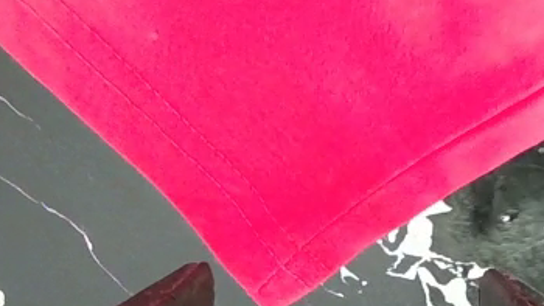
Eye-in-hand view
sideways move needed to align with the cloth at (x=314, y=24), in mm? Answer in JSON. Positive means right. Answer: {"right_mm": -7}
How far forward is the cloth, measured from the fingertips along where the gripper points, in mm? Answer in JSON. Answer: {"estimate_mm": 37}
